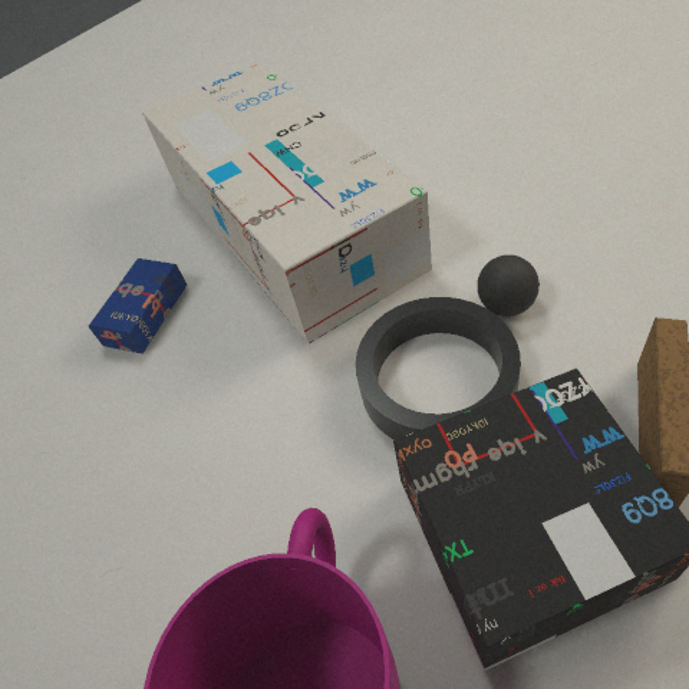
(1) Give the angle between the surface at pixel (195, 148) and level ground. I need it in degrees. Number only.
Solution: 0
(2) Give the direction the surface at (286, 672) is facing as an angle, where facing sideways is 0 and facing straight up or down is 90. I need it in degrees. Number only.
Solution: 90
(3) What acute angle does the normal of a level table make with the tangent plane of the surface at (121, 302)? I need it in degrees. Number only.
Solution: 90
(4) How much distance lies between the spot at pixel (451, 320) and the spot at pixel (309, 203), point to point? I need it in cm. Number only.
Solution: 12
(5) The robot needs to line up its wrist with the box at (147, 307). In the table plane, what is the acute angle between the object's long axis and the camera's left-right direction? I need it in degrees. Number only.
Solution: 71
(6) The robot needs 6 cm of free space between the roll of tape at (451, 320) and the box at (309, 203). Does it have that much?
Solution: No
